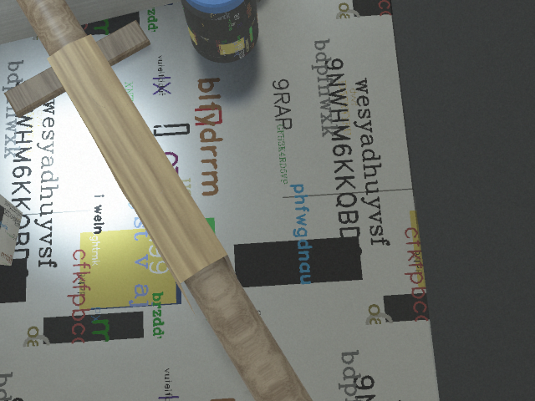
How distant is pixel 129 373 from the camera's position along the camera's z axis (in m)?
0.739

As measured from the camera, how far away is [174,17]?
848 mm

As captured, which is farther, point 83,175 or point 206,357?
point 83,175

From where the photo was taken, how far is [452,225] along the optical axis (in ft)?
4.877

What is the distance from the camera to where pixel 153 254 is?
2.533 feet

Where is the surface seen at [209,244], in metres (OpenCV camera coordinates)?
(-0.034, 0.026, 0.454)

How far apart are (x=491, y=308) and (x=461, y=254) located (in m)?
0.114

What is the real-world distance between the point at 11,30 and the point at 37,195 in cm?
18.2

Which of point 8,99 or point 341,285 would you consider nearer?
point 341,285

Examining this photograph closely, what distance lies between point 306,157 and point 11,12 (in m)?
0.337

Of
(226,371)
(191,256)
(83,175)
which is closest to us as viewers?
(191,256)

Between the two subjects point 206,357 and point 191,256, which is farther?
point 206,357

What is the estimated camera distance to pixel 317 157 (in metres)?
0.796

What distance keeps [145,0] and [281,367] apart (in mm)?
524

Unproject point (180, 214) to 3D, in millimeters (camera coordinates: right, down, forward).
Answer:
(-52, 8, 458)

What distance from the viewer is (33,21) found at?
509 millimetres

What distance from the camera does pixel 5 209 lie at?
0.743m

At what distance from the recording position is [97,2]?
81.8cm

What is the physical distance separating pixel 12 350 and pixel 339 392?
1.039 ft

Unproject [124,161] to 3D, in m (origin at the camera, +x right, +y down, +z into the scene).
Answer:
(-0.086, -0.024, 0.470)

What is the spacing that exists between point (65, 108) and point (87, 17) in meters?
0.103

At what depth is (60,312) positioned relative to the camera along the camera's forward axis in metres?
0.758

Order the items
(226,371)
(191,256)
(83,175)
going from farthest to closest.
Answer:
(83,175), (226,371), (191,256)
